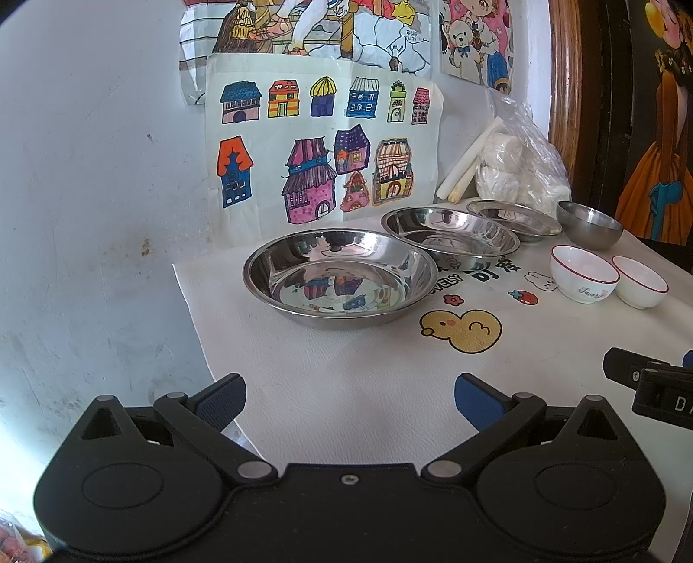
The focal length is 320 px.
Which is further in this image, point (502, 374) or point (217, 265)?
point (217, 265)

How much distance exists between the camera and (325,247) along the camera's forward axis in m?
0.332

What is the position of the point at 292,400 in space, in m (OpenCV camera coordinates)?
(-0.035, 0.062, 0.189)

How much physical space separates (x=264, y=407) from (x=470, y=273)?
0.834ft

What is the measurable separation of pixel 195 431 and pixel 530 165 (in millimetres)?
629

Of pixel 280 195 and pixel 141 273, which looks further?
pixel 280 195

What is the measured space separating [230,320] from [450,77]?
52.5 centimetres

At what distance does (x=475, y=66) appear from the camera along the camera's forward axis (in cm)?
46.4

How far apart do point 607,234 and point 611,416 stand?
45.5 cm

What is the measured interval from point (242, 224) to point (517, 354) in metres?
0.330

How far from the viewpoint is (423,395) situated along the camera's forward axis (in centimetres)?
19.3

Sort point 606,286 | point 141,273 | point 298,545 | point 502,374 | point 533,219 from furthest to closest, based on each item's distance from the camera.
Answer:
point 533,219, point 141,273, point 606,286, point 502,374, point 298,545

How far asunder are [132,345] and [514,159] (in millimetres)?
676

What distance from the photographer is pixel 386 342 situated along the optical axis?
23.8 cm

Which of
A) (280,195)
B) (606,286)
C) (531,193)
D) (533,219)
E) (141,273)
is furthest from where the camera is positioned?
(531,193)

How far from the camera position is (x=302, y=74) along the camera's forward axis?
323mm

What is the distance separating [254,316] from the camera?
0.858 ft

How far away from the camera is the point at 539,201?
0.517m

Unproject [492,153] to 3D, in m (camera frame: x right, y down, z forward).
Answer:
(0.261, -0.266, 0.508)

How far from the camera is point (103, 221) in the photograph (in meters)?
0.271

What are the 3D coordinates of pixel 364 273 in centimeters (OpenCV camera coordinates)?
(1.4, -2.5, 31.8)

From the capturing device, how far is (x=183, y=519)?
41mm
